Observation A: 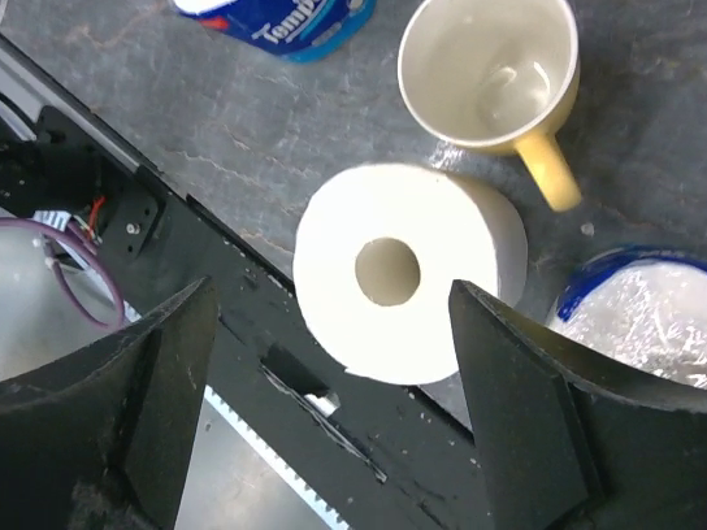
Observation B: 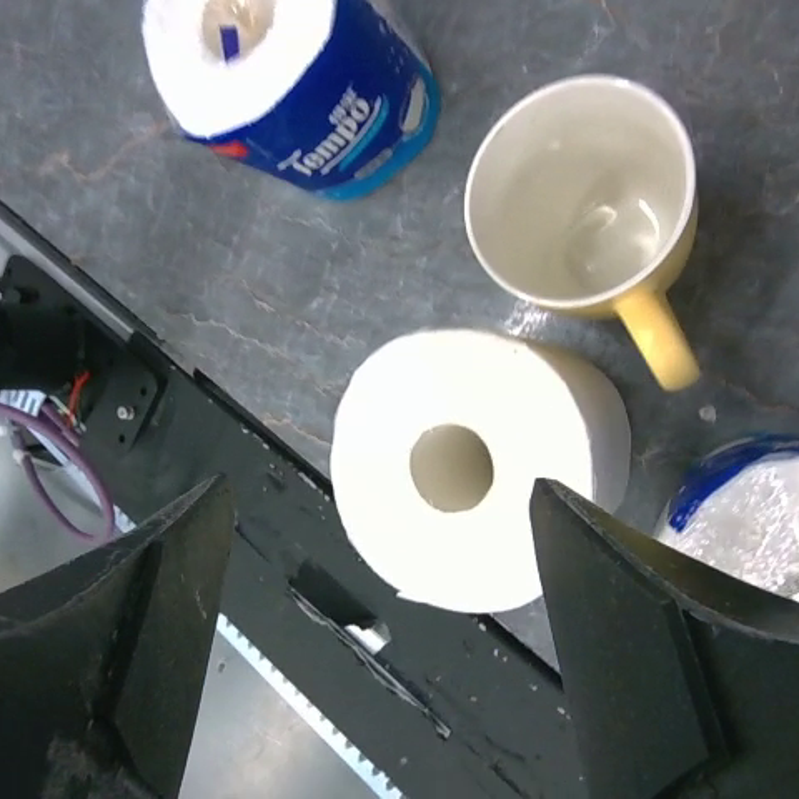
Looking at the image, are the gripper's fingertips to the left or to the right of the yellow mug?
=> left
